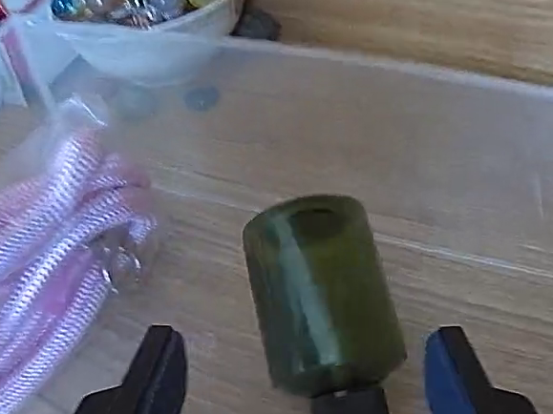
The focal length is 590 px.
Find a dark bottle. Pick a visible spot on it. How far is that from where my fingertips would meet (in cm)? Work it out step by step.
Where the fingertips would meet: pixel (306, 359), depth: about 12.9 cm
Dark bottle: pixel (330, 329), depth: about 16.1 cm
Ahead = object depth - fingertip depth = 16.1 - 12.9 = 3.2 cm
Right of the fingertips: about 0.7 cm
Down from the fingertips: about 0.0 cm
Straight-line distance = sqrt(ahead^2 + right^2 + down^2) = sqrt(3.2^2 + 0.7^2 + 0.0^2) = 3.3 cm
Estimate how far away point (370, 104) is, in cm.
20.2
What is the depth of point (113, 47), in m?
0.22
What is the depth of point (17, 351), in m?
0.17
